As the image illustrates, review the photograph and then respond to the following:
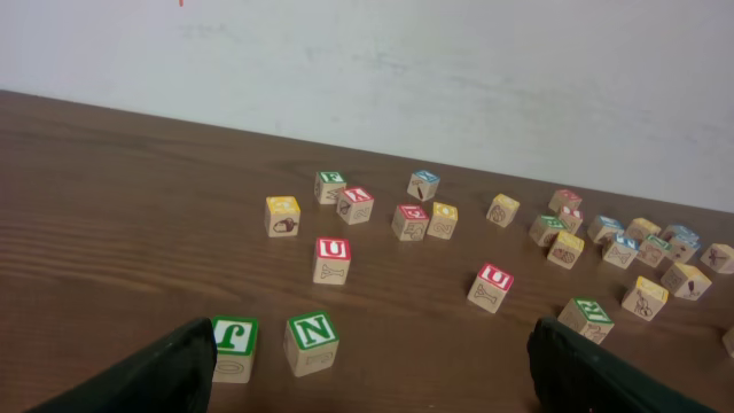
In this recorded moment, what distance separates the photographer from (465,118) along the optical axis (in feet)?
2.005

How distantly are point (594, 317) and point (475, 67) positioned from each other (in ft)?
1.294

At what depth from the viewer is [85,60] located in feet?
1.709

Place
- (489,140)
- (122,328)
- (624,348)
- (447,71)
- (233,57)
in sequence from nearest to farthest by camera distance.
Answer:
(122,328) < (624,348) < (233,57) < (447,71) < (489,140)

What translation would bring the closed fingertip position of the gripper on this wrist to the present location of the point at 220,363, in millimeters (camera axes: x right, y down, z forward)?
(-93, 65, 140)

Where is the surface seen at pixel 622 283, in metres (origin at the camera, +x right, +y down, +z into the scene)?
(0.308, 0.093, 0.450)

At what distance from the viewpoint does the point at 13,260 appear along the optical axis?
0.956ft

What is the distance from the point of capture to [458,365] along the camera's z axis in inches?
11.75

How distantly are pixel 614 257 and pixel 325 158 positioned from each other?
0.417m

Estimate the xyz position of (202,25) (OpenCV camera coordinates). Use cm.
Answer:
(-23.1, -25.1, 51.1)

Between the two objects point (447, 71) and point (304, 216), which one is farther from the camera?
point (447, 71)

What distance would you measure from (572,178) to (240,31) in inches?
24.14

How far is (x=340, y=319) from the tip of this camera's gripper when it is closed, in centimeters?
22.6

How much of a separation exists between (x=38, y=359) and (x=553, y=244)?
49.0cm

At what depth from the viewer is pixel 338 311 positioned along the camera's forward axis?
319 mm

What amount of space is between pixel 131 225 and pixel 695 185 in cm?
93.9

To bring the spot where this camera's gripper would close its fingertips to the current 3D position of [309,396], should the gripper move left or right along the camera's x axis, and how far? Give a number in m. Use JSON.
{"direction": "left", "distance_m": 0.040}

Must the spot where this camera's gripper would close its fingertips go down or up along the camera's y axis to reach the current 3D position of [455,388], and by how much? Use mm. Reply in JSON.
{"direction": "down", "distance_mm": 103}

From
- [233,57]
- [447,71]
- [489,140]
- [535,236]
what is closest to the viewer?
[535,236]

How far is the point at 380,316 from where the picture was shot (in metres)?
0.325

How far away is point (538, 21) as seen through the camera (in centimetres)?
54.1

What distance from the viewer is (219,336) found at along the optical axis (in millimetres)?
240

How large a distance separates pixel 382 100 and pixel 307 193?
0.698ft

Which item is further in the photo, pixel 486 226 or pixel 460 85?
pixel 460 85

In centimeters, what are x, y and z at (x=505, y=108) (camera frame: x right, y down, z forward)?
(22.2, -16.2, 60.7)

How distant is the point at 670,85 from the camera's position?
0.608 meters

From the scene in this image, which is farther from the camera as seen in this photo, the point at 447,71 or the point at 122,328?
the point at 447,71
